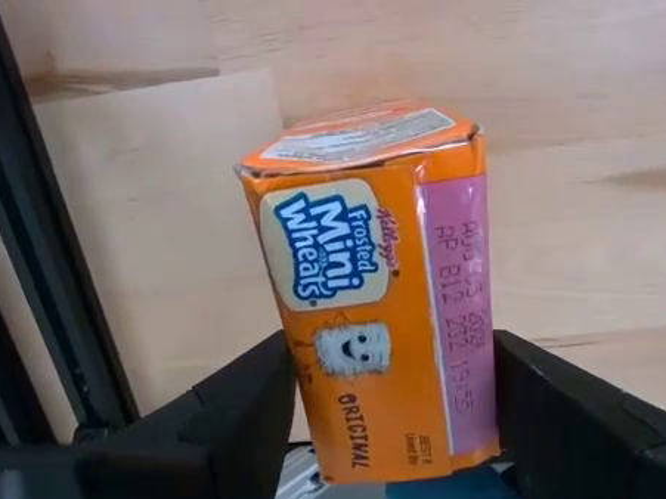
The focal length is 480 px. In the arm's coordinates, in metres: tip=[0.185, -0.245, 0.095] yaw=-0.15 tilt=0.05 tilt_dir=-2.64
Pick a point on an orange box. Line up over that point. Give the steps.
Orange box: at (374, 288)
Spot straight below the gripper: (398, 353)
Gap right in the picture ≈ -0.006 m
Gap up in the picture ≈ 0.025 m
Picture right, in the arm's axes = (cos(yaw), sin(yaw)) = (cos(-0.15), sin(-0.15)) = (0.989, -0.149)
Picture up, in the arm's axes = (-sin(yaw), cos(yaw)) = (0.149, 0.989)
Move = gap right × picture right + gap up × picture up = -0.006 × (0.989, -0.149) + 0.025 × (0.149, 0.989) = (-0.002, 0.026) m
Target = tip + move = (0.185, -0.245) + (-0.002, 0.026) = (0.183, -0.219) m
Length of the move = √((-0.002)² + 0.026²) = 0.026 m
Lined up before the move (within 0.02 m)? 0.026 ≥ 0.02, so no
